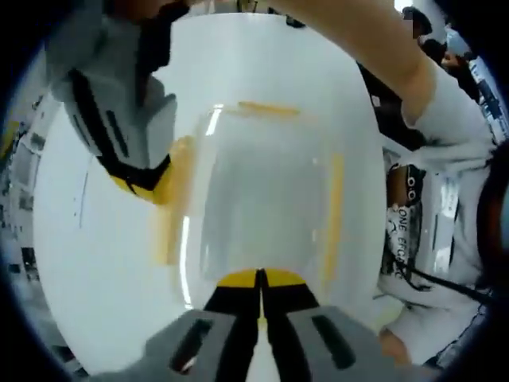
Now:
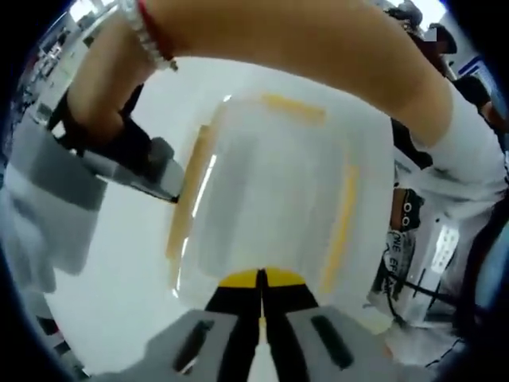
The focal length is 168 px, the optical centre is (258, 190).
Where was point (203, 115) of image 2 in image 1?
[185, 127]
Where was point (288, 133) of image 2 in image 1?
[266, 134]
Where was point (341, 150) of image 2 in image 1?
[320, 143]
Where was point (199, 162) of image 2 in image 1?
[187, 171]
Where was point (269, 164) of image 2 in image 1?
[251, 165]
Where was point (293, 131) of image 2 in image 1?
[271, 132]
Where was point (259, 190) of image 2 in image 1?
[245, 190]
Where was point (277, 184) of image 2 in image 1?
[261, 182]
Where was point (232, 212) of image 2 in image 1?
[222, 213]
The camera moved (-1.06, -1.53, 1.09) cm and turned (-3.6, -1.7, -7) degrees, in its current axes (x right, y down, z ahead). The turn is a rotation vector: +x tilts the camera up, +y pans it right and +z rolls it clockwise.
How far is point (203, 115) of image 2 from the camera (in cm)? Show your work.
Match in image 1: (185, 127)
Lens distortion: too large to triangulate
Estimated depth ≈ 21.0 cm
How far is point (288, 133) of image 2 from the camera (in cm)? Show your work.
Match in image 1: (266, 134)
Lens distortion: small
Corrected for the turn = (266, 134) rotated by (3.6, 1.7, 7) degrees = (279, 124)
Parallax in x = 279 - 288 = -9 px, too small to triangulate
Estimated depth ≈ 21.1 cm
